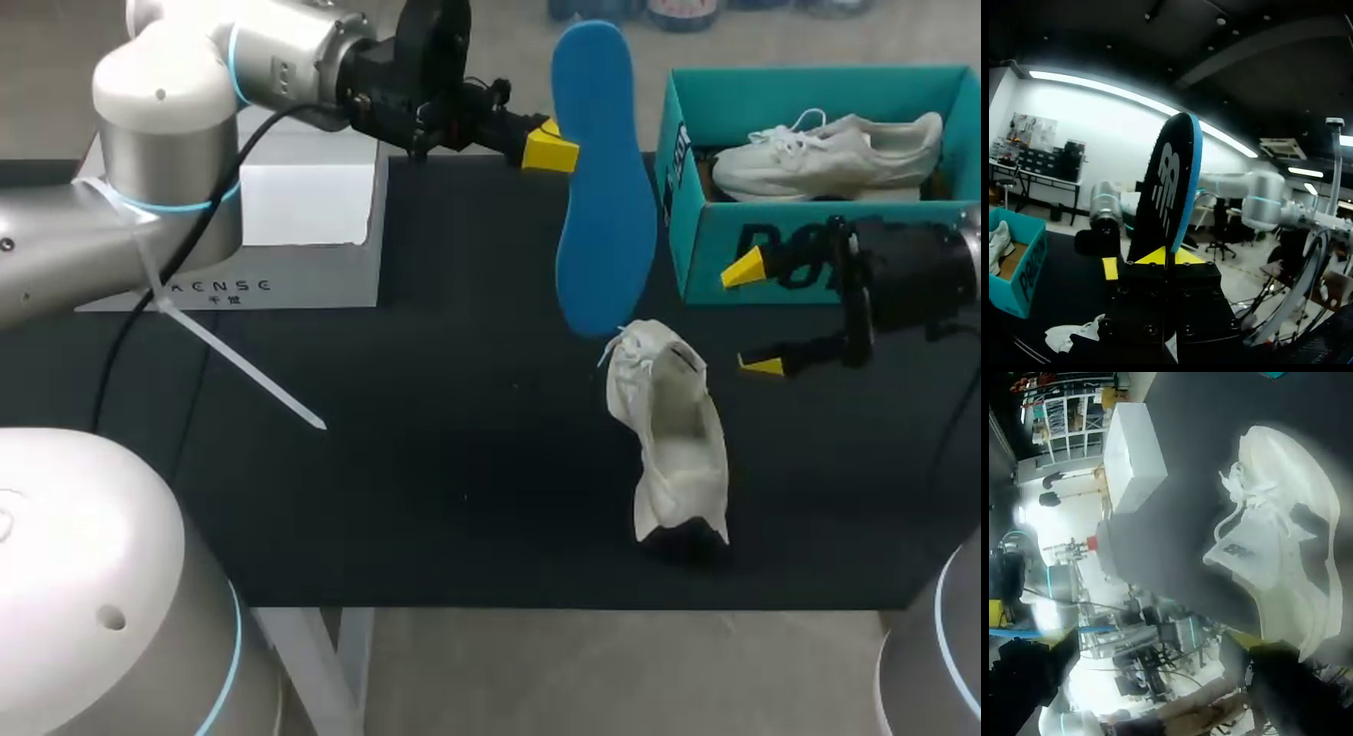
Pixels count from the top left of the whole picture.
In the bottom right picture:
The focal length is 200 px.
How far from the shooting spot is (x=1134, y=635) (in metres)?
2.127

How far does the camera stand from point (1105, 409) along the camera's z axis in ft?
7.838

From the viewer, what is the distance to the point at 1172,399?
0.387m

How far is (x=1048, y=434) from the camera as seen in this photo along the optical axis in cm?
290.9

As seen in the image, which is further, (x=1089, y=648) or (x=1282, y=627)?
(x=1089, y=648)

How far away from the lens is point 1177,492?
0.498m

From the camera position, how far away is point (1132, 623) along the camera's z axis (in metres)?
3.813

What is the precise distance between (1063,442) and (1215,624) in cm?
487.4

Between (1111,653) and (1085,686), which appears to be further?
(1085,686)

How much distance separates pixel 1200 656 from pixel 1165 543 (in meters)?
2.018

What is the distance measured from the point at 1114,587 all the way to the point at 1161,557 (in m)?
3.884

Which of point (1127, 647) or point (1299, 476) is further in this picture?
point (1127, 647)

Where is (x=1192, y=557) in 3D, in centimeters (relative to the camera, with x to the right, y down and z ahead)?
(5.5, 0.9, 50.7)

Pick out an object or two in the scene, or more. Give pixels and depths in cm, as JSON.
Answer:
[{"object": "shoe", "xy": [1282, 539], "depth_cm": 15.6}]

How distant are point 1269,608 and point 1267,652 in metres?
0.139

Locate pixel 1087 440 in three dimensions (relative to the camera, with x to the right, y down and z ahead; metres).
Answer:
(-2.031, -2.915, 4.168)

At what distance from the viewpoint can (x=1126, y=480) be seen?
1.745ft

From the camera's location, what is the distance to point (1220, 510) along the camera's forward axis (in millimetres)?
368
